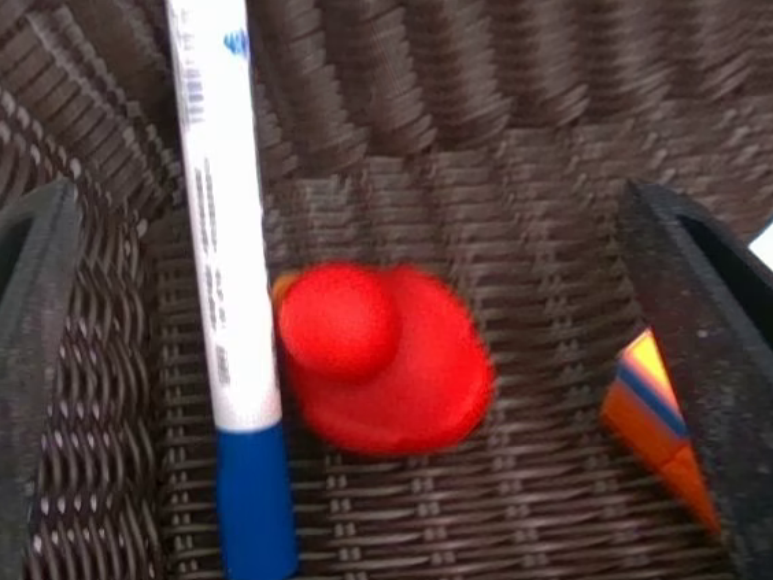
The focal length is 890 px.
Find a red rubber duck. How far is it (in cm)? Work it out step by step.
Location: (388, 366)
Edges: (288, 375), (478, 337)
Size in pixels = √((478 − 288)² + (375 − 337)²) = 194 px
True size ≈ 4.6 cm
Depth = focal length × true size / size in pixels = 890 × 4.6 / 194 = 21.1 cm
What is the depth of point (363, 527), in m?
0.220
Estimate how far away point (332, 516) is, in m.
0.223
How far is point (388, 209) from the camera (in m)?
0.253
